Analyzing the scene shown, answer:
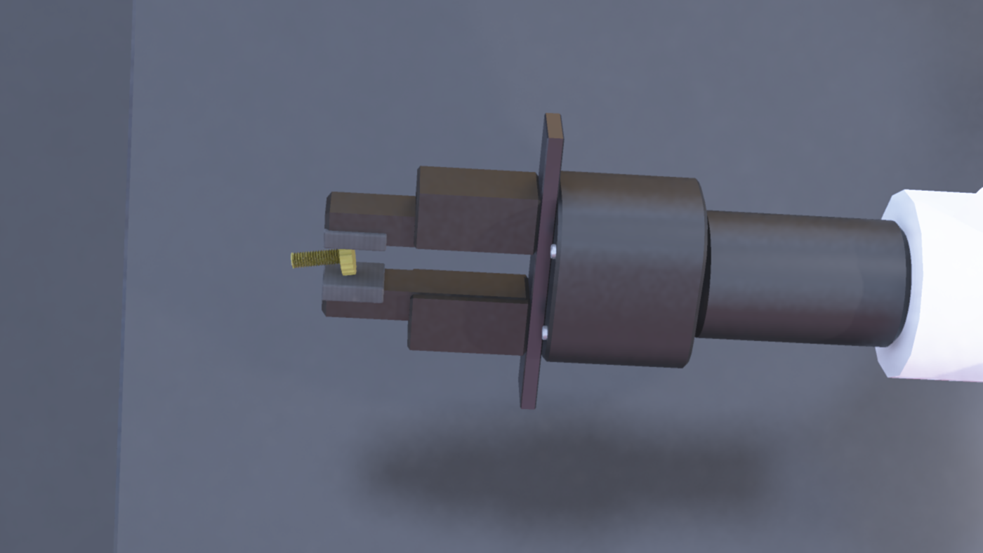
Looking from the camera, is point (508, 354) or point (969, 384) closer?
point (508, 354)

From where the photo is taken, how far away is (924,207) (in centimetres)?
67.8

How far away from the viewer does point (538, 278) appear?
68.1cm

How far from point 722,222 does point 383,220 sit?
4.81 inches

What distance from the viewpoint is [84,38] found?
173.9cm

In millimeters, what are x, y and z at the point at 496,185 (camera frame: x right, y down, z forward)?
(2, -32, 671)

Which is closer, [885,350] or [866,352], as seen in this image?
[885,350]

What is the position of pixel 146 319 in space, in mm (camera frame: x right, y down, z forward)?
(-157, 20, 856)

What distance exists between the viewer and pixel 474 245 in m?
0.673

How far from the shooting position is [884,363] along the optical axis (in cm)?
70.8

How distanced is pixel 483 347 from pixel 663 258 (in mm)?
79

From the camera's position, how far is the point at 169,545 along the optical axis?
82.3 cm

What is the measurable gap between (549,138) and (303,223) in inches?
9.65

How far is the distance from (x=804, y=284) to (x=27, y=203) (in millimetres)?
1143

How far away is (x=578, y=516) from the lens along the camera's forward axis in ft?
2.721

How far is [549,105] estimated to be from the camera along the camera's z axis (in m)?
0.893

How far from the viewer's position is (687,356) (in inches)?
26.89

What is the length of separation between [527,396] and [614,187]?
0.089 m

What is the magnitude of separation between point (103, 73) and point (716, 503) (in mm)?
1044

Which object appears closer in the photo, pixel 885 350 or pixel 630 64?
pixel 885 350

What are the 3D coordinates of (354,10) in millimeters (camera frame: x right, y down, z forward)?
(-66, -128, 908)
